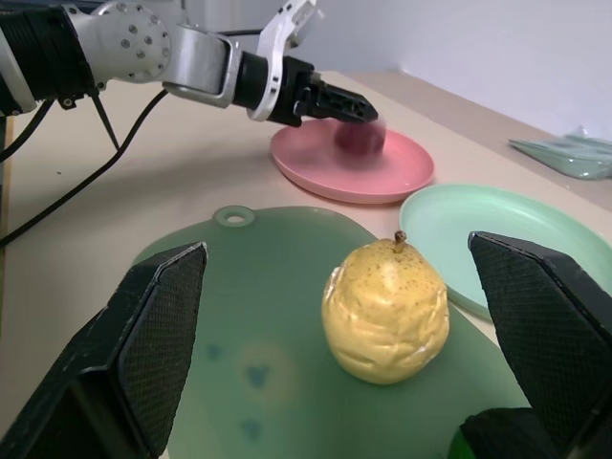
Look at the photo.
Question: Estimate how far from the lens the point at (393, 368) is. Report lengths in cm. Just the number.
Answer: 19.3

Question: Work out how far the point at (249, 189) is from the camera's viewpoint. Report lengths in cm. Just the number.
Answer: 38.9

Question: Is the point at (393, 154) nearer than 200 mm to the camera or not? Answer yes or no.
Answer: No

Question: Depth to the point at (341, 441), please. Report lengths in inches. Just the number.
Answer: 7.7

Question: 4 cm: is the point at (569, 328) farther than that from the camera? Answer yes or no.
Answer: Yes

